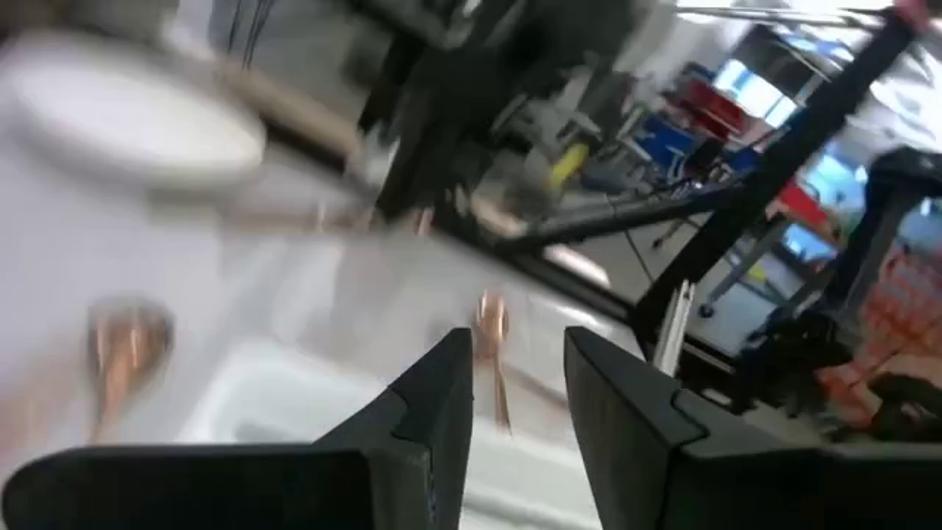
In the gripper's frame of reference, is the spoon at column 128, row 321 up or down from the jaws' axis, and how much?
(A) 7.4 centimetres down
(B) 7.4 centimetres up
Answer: A
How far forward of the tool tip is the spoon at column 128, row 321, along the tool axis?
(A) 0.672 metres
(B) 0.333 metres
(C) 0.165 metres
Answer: C
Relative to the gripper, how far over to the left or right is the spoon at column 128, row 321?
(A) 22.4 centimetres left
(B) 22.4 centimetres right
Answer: A
